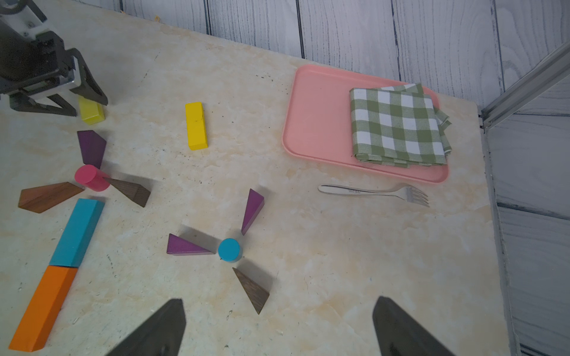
Drag the orange bar at (x=54, y=282) horizontally toward the nearest side edge of the frame. Which of its sides is at the front, right or left?
left
Camera's-eye view: which sideways move, left or right, would carry the gripper clear of the teal bar at (x=78, y=233)?
right
